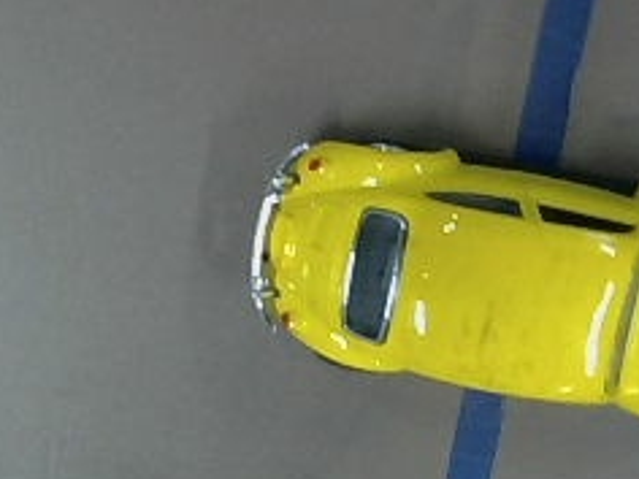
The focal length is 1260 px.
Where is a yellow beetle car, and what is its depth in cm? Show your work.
Position in the image: (437, 266)
Endpoints: (500, 391), (539, 178)
Span in pixels = sqrt((539 - 500)^2 + (391 - 178)^2) = 217 px
True span ≈ 4.3 cm
Distance from the camera = focal length * true span / span in pixels = 1260 * 4.3 / 217 = 25.0 cm
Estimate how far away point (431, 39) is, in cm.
26.6
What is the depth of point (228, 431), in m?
0.285
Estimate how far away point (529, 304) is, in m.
0.241
